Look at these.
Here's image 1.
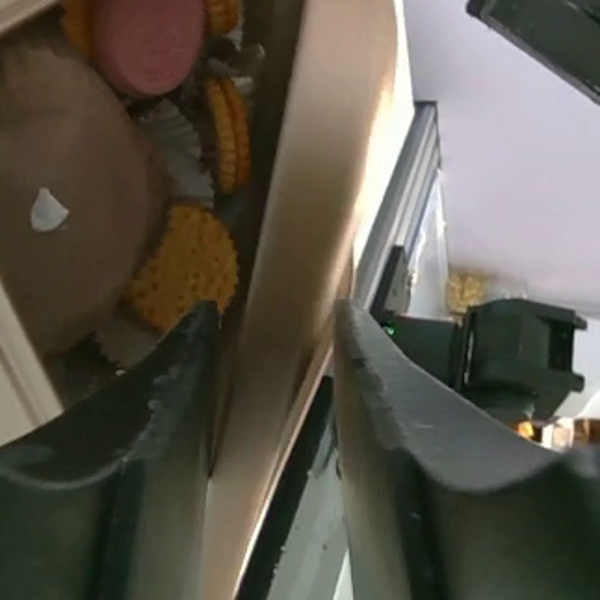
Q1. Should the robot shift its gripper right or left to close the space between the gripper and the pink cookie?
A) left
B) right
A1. A

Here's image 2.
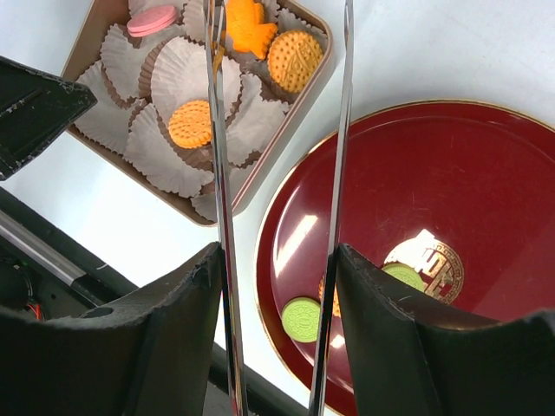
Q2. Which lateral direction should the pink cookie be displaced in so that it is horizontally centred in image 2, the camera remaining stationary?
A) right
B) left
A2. A

